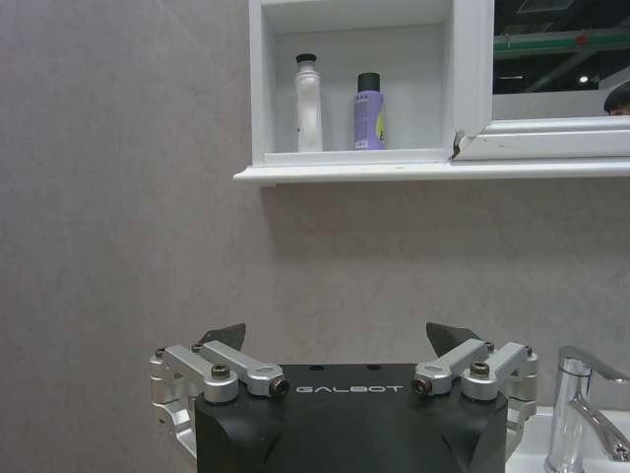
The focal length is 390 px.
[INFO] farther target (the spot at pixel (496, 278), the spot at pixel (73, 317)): the spot at pixel (73, 317)
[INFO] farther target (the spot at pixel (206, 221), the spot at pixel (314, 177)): the spot at pixel (206, 221)
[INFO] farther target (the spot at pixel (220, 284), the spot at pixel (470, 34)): the spot at pixel (220, 284)
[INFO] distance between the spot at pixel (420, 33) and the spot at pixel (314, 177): 12.0 inches
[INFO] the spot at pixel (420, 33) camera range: 23.8 inches
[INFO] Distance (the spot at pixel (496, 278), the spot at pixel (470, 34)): 14.3 inches
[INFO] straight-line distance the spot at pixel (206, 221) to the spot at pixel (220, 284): 4.5 inches
